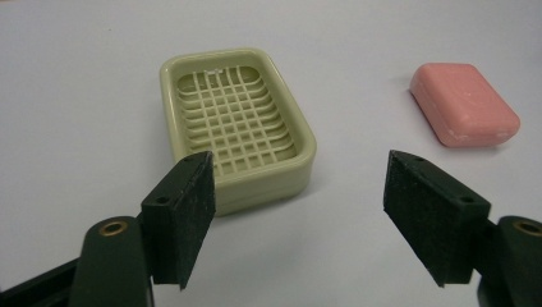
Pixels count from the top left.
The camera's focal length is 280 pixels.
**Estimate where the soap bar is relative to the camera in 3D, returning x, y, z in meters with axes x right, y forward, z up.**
[0.145, 0.207, 0.038]

